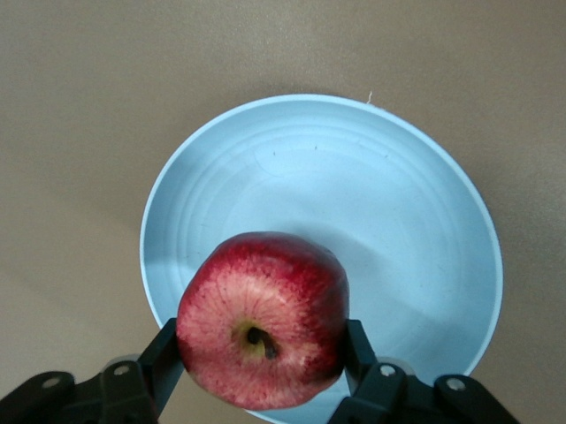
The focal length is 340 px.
Prompt: What distance is the point at (226, 280) from the camera at?
Response: approx. 0.132 metres

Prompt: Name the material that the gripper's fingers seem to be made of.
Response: Black plastic, by the look of it

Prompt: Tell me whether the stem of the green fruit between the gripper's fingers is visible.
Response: The stem is visible, but the fruit is red, not green.

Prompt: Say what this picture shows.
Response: A black two-fingered gripper holds a red apple over a light blue plate on a plain beige-brown surface.

